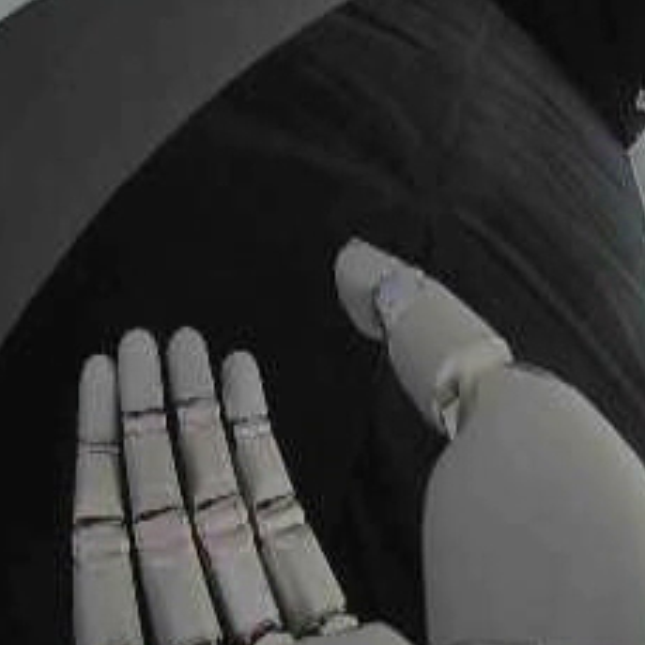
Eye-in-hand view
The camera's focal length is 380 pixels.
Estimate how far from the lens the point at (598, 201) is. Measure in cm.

roughly 137.1 cm

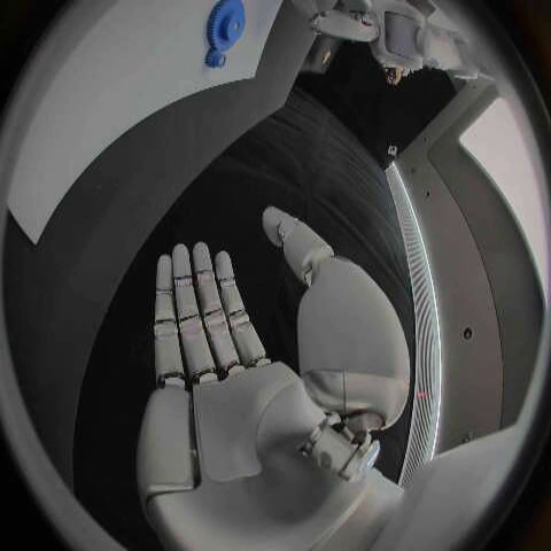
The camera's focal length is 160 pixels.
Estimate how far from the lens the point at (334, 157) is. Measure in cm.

roughly 118.1 cm

